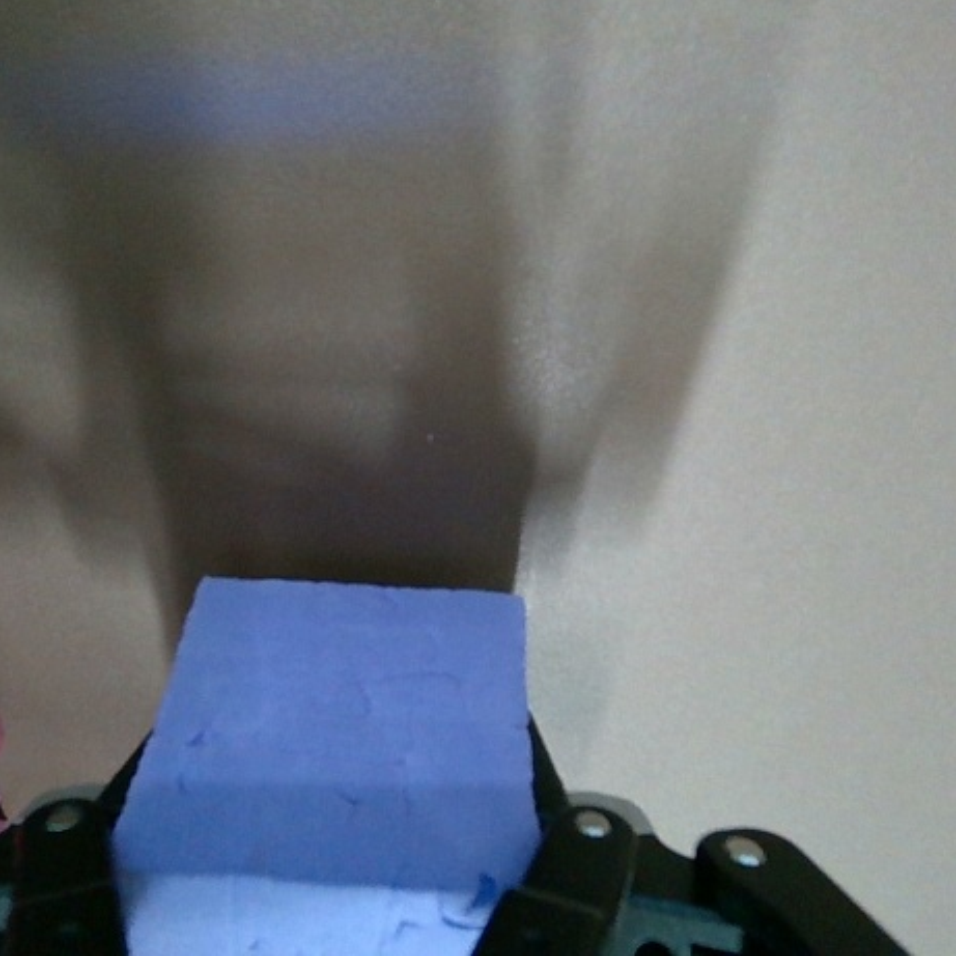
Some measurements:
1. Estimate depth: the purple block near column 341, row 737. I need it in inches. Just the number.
4.8
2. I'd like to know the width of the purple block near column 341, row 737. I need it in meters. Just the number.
0.057
